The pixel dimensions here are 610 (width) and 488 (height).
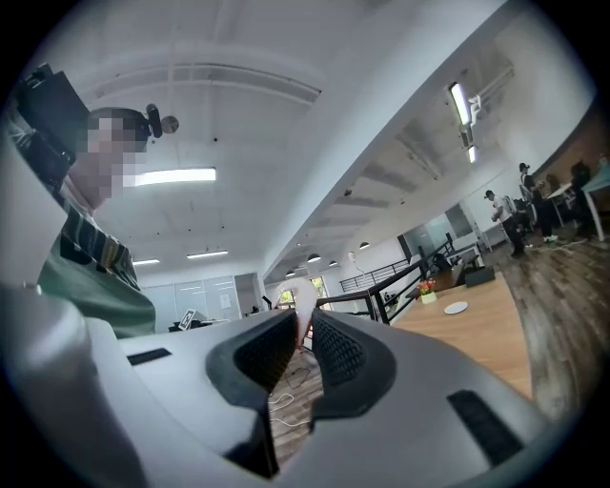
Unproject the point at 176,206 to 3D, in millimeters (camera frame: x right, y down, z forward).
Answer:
(-3191, -866, 2801)

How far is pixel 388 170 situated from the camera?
12.184 feet

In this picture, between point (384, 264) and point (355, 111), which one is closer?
point (355, 111)

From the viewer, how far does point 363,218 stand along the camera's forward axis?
7.158 metres

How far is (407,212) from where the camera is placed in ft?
19.518

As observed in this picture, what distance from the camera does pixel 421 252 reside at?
529.9cm

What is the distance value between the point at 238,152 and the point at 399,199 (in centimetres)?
689.6

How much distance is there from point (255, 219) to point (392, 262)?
22.627 feet

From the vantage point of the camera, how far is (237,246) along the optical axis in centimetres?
535.0

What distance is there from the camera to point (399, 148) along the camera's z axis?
9.373ft

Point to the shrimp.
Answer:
(303, 328)

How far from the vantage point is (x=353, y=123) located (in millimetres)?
1156

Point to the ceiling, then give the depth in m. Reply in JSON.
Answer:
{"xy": [285, 132], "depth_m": 2.130}

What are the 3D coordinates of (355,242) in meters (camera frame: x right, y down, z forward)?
(3.144, 0.079, 8.736)

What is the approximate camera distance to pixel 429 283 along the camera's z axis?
929 millimetres

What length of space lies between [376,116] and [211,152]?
8.322ft

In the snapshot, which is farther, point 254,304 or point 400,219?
point 254,304

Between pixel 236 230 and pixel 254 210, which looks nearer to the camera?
pixel 254 210

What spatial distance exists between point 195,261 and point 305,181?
501.7 cm
